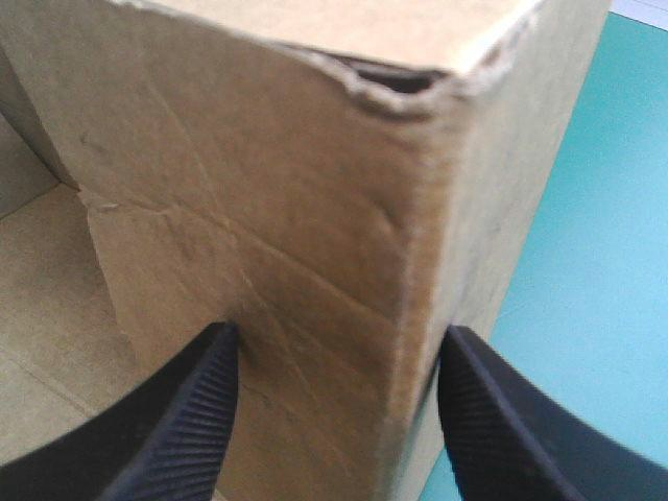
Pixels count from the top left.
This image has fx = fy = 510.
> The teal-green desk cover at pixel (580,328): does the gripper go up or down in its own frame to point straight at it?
Down
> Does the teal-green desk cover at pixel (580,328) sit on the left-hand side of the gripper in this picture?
No
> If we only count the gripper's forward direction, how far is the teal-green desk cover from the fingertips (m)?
Roughly 0.101 m
